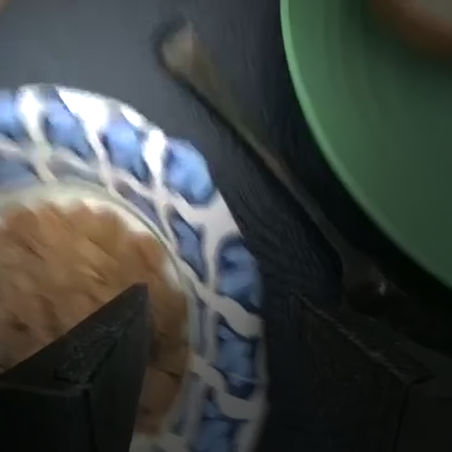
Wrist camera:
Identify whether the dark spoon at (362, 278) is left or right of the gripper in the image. Right, no doubt.
